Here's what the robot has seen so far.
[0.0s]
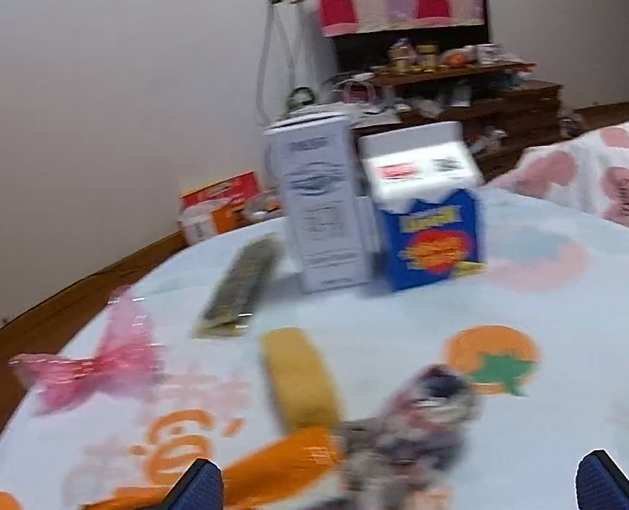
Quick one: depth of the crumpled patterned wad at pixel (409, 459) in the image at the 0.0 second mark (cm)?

17 centimetres

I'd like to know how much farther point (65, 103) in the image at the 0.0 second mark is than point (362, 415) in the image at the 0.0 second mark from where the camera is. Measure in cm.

138 centimetres

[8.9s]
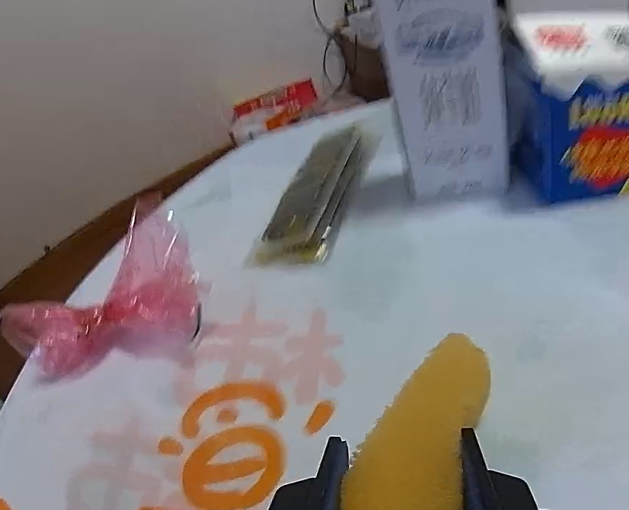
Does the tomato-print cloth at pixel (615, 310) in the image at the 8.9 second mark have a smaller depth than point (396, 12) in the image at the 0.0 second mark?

Yep

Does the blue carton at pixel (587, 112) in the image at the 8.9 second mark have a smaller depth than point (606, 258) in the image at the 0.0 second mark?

Yep

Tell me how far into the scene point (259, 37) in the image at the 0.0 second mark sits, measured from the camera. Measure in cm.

185 centimetres

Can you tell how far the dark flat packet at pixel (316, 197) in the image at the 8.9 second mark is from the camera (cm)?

24 centimetres

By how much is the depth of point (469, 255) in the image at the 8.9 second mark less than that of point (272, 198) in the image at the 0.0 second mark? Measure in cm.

158 centimetres

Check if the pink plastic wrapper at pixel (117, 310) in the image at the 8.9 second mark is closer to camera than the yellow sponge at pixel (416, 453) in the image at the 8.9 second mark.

Nope

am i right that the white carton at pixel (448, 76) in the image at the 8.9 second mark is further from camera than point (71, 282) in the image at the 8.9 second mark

Nope

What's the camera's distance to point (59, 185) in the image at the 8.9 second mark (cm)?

177 centimetres

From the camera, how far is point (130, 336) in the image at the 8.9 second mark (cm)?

22 centimetres

